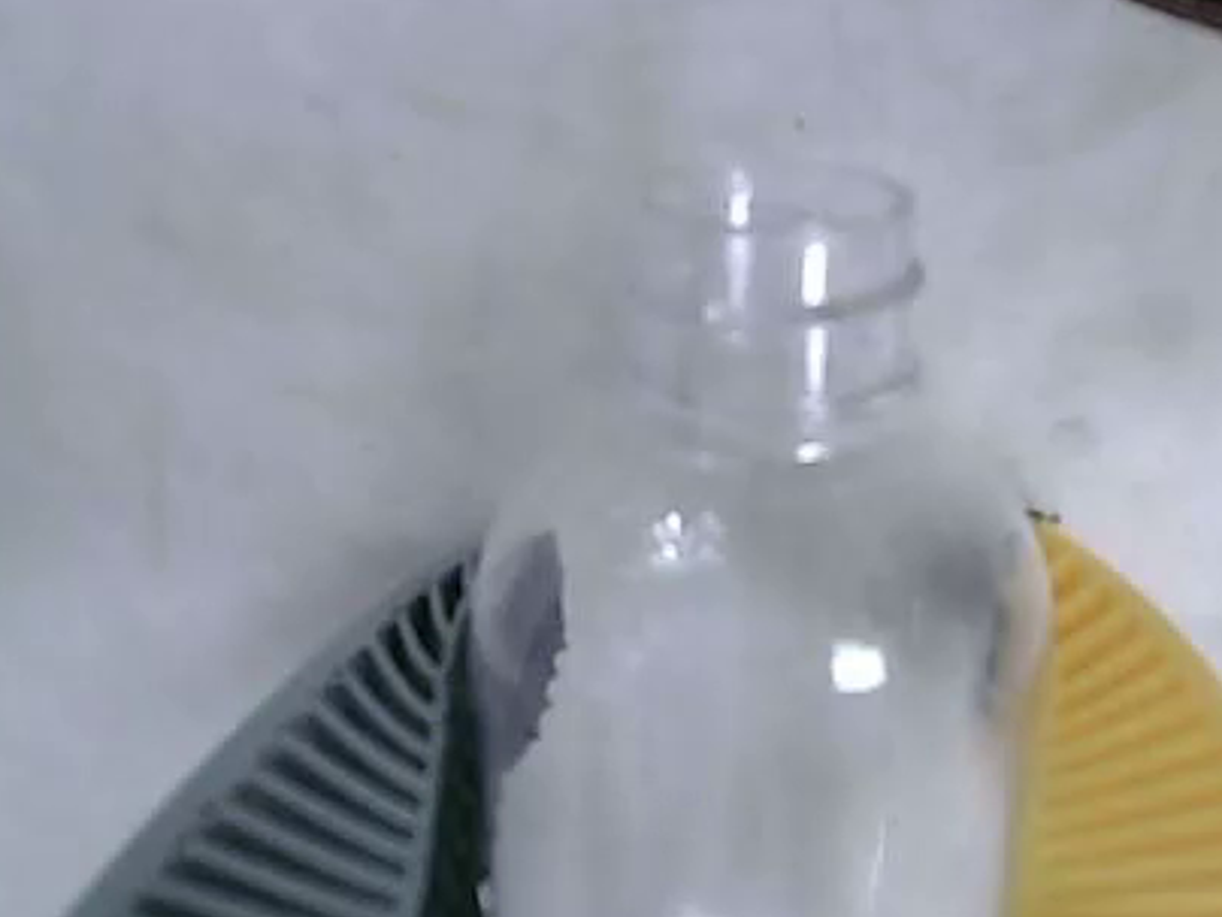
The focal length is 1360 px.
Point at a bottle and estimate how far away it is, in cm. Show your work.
Pixel: (757, 603)
Opposite edges: (473, 621), (1045, 621)
Span in the image = 1045 - 473 = 572 px
Physical span ≈ 5.7 cm
Distance = focal length · physical span / span in the image = 1360 · 5.7 / 572 = 13.6 cm
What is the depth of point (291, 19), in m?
0.113
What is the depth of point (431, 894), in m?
0.108
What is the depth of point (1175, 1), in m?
0.100
